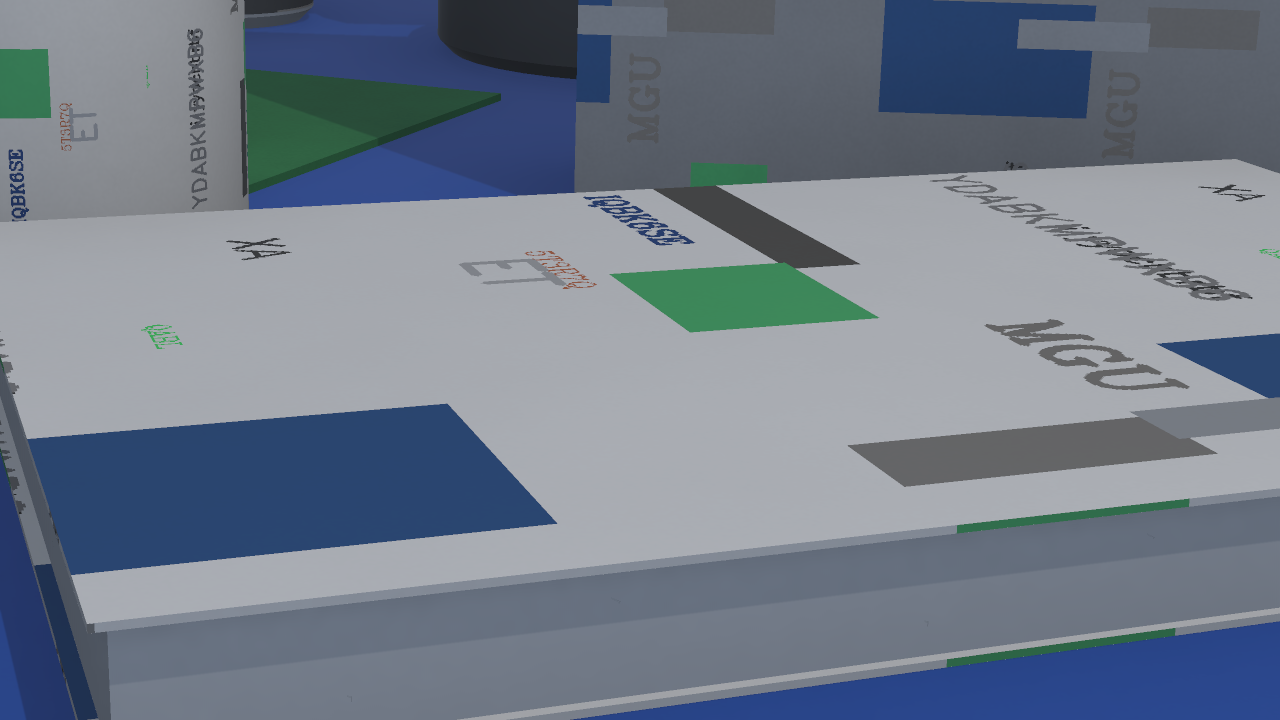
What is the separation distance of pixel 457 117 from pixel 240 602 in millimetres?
352

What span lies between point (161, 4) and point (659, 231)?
9.2 centimetres

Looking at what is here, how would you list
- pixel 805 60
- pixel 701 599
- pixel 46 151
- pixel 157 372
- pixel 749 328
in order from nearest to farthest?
pixel 701 599
pixel 157 372
pixel 749 328
pixel 46 151
pixel 805 60

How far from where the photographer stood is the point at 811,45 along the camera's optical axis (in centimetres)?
44.0

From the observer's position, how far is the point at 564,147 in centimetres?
52.0

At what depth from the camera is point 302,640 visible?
0.709ft

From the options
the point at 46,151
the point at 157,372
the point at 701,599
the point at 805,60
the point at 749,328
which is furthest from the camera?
the point at 805,60

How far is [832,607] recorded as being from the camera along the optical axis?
0.237 metres

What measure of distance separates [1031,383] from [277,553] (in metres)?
0.111

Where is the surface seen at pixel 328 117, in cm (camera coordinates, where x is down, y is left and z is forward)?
(-6.0, 7.7, 53.8)

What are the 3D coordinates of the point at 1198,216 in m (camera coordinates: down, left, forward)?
(-0.026, -0.100, 0.390)

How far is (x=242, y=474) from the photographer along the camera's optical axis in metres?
0.247

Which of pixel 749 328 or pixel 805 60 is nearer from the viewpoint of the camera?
pixel 749 328

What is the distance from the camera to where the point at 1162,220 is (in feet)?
1.266

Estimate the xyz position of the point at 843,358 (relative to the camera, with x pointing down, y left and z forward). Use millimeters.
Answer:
(0, -28, 298)

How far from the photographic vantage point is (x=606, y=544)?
0.753 ft

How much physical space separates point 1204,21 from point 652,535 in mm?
249

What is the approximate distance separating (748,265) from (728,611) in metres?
0.121

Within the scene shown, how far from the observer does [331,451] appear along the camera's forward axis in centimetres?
25.5

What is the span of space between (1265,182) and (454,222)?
0.527 feet

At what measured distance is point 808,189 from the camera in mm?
402

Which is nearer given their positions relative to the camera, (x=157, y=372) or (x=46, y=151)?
(x=157, y=372)
